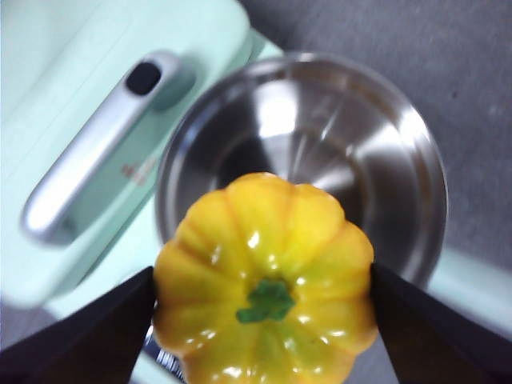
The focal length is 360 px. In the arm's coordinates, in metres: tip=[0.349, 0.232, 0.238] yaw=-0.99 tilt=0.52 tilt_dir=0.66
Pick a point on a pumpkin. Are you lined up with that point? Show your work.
Pumpkin: pixel (264, 307)
Where the gripper would land: (265, 277)
Gap right in the picture ~ 0.000 m
Gap up in the picture ~ -0.005 m
Picture right, in the arm's axes = (cos(yaw), sin(yaw)) = (cos(-0.99), sin(-0.99)) = (0.549, -0.836)
Picture up, in the arm's axes = (-sin(yaw), cos(yaw)) = (0.836, 0.549)
Move = gap right * picture right + gap up * picture up = 0.000 * (0.549, -0.836) + (-0.005) * (0.836, 0.549) = (-0.004, -0.003) m
Target = tip + move = (0.349, 0.232) + (-0.004, -0.003) = (0.345, 0.229) m
Length of the move = sqrt((-0.004)**2 + (-0.003)**2) = 0.005 m
Lined up (within 0.02 m)? 0.005 < 0.02, so yes
